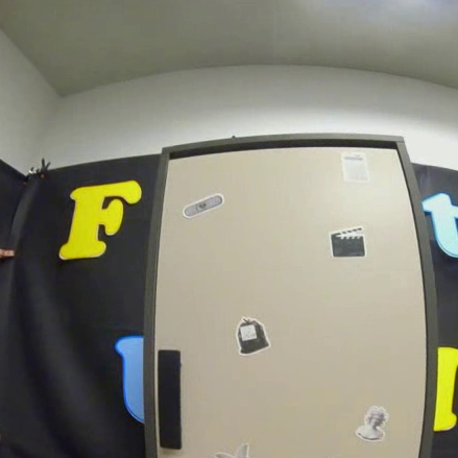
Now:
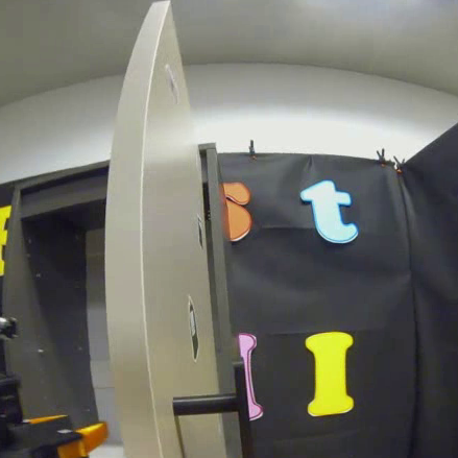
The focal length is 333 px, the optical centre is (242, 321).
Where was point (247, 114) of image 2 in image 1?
[356, 119]
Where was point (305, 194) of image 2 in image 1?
[425, 205]
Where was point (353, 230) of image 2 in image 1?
out of view
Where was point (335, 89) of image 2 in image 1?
[434, 102]
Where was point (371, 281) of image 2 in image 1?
out of view
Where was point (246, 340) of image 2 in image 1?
hidden
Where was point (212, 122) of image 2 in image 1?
[322, 124]
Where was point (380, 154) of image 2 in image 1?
out of view
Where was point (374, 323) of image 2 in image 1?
out of view
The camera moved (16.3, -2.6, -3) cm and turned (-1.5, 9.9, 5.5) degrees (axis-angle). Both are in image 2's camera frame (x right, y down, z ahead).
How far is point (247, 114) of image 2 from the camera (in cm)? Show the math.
In image 1: (356, 119)
Lens distortion: too large to triangulate
Depth by eye ≈ 116.3 cm
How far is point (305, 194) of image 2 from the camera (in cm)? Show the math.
In image 1: (425, 205)
Lens distortion: too large to triangulate
Depth by eye ≈ 98.0 cm
